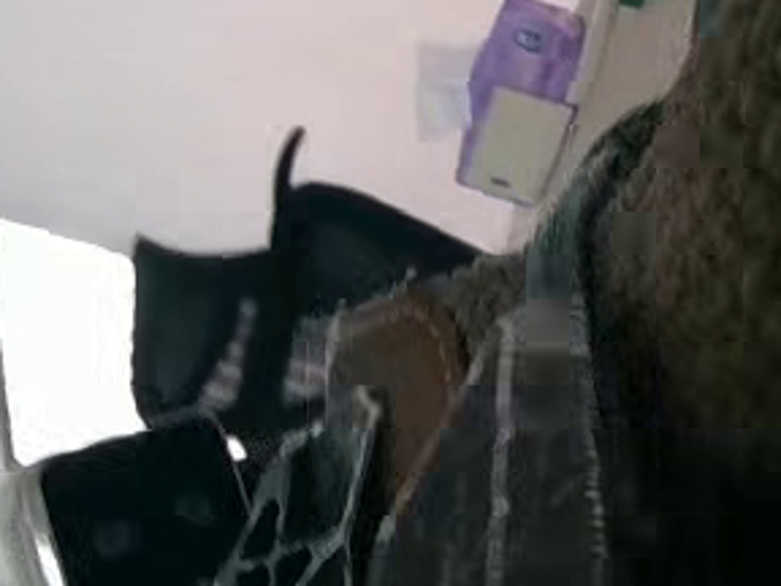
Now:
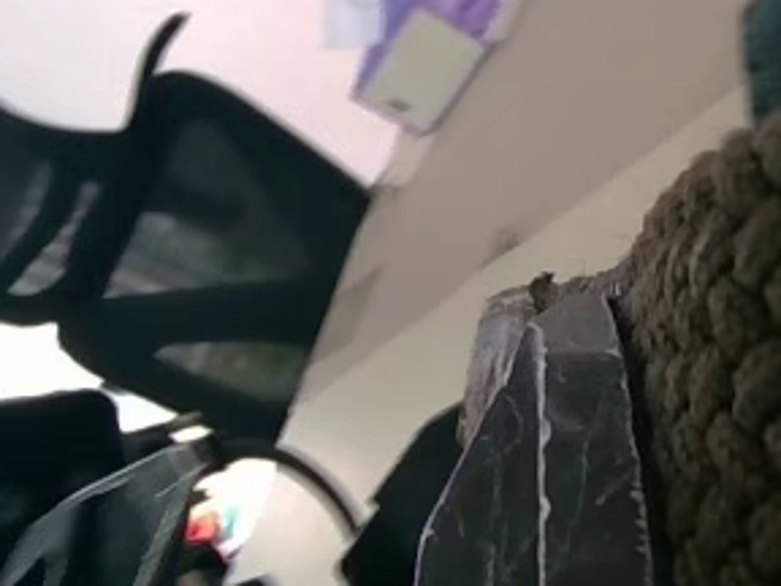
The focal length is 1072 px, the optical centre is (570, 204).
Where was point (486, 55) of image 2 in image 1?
[572, 119]
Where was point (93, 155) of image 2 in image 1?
[245, 275]
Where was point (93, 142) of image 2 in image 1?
[242, 263]
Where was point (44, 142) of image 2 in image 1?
[200, 269]
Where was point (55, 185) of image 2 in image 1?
[217, 308]
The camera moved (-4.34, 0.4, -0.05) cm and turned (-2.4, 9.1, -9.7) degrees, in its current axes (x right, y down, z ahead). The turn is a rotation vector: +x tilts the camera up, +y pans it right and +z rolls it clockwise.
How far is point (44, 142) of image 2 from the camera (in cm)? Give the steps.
In image 1: (200, 269)
Lens distortion: small
With the camera's turn undone = (200, 269) rotated by (2.4, -9.1, 9.7) degrees = (-5, 144)
Disparity in x = -5 - 44 = -49 px
Pixels from centre = -5 - 570 = -575 px
Depth = (focal length · move right - pixels from centre · move ahead) / disparity = (1072 · (-4.34) - (-575) · (-0.05)) / (-49) = (-4652.48 - 28.75) / (-49) = -4681.23 / (-49) = 95.5 cm
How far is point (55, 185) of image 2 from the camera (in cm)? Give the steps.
In image 1: (217, 308)
Lens distortion: small
With the camera's turn undone = (217, 308) rotated by (2.4, -9.1, 9.7) degrees = (8, 189)
Disparity in x = 8 - 55 = -47 px
Pixels from centre = 8 - 570 = -562 px
Depth = (focal length · move right - pixels from centre · move ahead) / disparity = (1072 · (-4.34) - (-562) · (-0.05)) / (-47) = (-4652.48 - 28.1) / (-47) = -4680.58 / (-47) = 99.6 cm
